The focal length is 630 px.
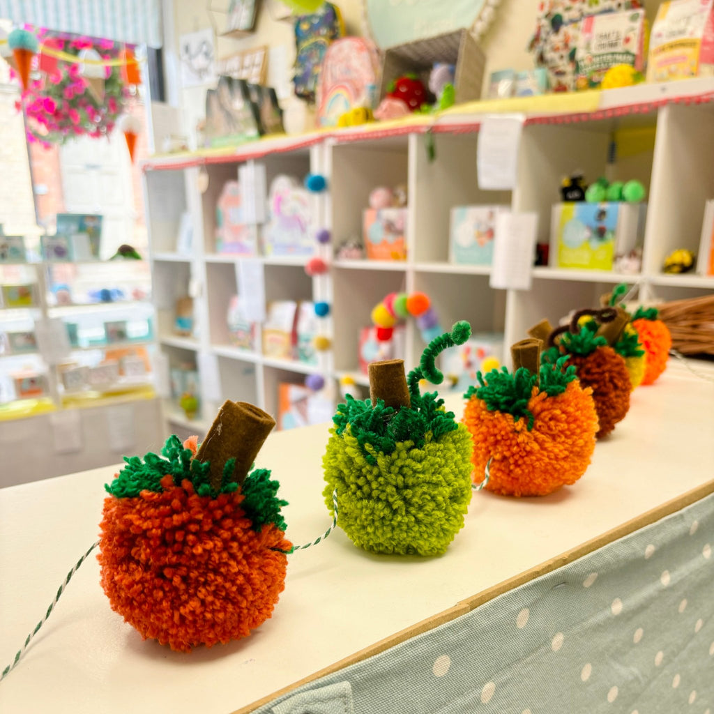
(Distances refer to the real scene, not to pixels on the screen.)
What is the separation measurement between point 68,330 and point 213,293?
2.10 ft

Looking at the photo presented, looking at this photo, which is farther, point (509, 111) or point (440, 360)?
point (440, 360)

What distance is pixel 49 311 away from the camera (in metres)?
2.79

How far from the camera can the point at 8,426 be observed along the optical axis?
249cm

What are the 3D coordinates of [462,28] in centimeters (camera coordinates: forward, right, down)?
(193, 33, -101)

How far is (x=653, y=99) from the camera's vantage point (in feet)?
4.60

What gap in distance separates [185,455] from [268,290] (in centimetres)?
214

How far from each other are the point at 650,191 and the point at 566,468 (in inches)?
43.4

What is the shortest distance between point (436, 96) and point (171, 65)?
212cm

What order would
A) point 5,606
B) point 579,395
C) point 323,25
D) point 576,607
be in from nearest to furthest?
point 5,606 < point 576,607 < point 579,395 < point 323,25

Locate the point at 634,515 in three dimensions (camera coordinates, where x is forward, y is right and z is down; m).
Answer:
(0.63, 0.28, 0.16)

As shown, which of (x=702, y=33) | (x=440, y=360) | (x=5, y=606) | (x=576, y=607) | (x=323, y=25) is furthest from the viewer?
(x=323, y=25)

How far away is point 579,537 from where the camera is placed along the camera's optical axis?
1.94 feet

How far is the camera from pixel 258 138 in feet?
7.97

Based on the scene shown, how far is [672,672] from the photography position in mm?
738

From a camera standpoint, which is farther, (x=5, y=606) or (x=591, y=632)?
(x=591, y=632)

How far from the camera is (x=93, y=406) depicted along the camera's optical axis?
2.71 metres

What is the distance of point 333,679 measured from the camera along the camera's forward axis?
42cm

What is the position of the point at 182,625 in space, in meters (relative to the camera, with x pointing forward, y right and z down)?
(0.42, -0.12, 0.18)

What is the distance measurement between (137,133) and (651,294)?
91.8 inches

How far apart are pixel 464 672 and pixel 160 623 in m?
0.24

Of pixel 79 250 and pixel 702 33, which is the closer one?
pixel 702 33

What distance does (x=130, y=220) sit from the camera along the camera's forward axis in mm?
3697
